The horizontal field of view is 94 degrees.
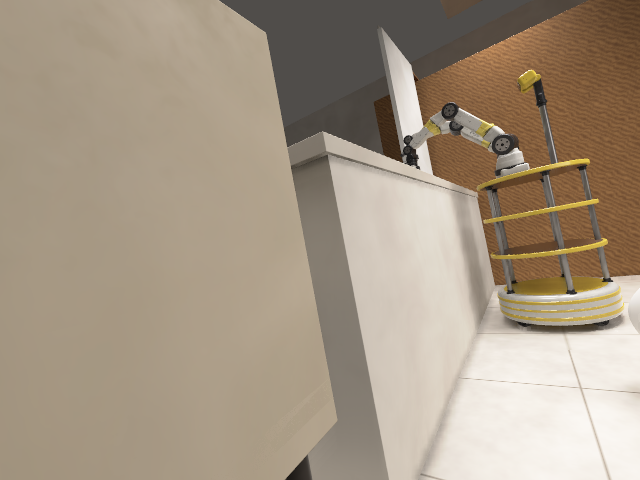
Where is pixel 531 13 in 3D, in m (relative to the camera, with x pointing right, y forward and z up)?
(2.594, 3.696, 2.778)

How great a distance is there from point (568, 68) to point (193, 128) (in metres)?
3.513

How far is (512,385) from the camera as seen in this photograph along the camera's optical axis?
1.208 meters

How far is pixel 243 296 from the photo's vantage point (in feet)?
0.998

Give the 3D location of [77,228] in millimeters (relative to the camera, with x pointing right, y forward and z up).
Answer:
(-162, 202, 8)

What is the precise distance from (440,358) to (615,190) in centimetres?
252.7

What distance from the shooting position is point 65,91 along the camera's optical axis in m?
0.210

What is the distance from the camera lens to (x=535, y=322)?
169.4 centimetres

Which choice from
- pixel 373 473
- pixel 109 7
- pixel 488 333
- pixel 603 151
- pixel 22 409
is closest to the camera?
pixel 22 409

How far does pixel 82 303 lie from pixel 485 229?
3.389 m

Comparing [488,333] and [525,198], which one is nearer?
[488,333]

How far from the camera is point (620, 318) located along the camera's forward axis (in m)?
1.663

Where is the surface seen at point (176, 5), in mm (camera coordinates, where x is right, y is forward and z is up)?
(-142, 298, 232)

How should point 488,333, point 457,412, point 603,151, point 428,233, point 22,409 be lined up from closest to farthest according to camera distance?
point 22,409
point 457,412
point 428,233
point 488,333
point 603,151

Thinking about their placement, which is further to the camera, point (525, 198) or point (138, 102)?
point (525, 198)

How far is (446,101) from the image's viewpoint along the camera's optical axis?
10.360 feet

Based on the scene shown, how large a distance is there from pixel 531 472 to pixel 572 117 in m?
2.959

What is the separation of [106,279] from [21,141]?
9.8 cm

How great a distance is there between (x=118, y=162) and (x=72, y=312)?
0.112 metres

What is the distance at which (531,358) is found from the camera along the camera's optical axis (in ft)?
4.592

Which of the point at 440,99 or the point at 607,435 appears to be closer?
the point at 607,435

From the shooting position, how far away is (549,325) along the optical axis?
175.1 centimetres

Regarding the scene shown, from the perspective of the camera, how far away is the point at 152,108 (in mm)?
259
